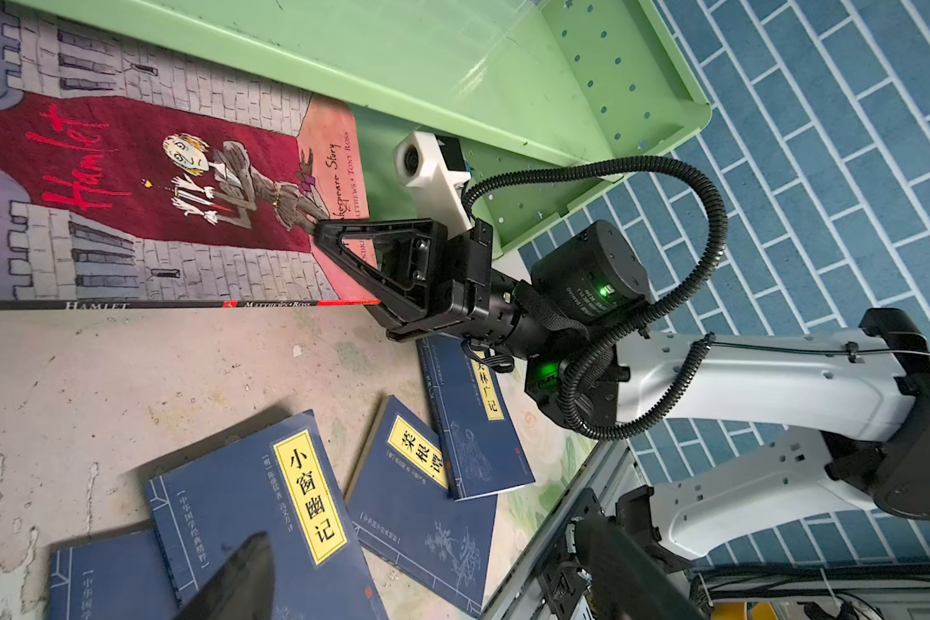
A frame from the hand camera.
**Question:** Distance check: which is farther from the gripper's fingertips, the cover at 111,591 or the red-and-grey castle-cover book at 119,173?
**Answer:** The cover

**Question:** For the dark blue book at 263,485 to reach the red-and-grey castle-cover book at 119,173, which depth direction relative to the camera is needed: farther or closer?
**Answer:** Closer

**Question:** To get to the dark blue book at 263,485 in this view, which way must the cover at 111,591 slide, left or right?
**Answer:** Right

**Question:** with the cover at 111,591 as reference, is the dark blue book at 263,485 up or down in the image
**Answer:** Up

